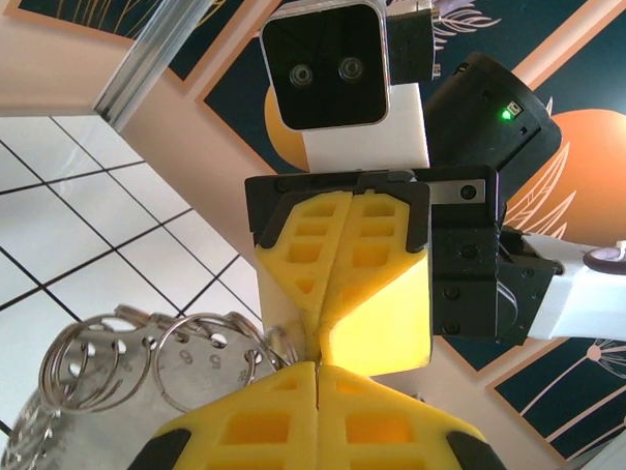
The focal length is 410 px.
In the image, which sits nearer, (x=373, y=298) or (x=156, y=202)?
(x=373, y=298)

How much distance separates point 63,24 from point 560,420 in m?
0.962

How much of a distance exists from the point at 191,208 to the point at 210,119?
0.512 feet

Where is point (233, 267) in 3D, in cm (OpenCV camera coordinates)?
(-11.5, 4.7, 59.2)

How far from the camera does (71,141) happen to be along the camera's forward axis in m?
0.517

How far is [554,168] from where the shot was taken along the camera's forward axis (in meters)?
0.607

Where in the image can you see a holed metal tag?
[136,442]

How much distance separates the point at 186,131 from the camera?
680 mm

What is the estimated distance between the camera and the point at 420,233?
4.61 inches

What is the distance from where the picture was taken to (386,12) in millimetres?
138

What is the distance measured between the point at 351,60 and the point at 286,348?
9.8 cm

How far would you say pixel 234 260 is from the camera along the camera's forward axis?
60.9cm

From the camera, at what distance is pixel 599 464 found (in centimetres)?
66.0

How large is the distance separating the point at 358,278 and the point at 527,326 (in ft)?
0.636

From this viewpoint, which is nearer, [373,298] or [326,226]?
[373,298]

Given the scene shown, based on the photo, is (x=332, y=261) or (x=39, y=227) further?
(x=39, y=227)

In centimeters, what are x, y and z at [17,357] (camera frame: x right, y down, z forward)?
(-21.6, 8.9, 29.3)

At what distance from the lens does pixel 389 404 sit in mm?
73
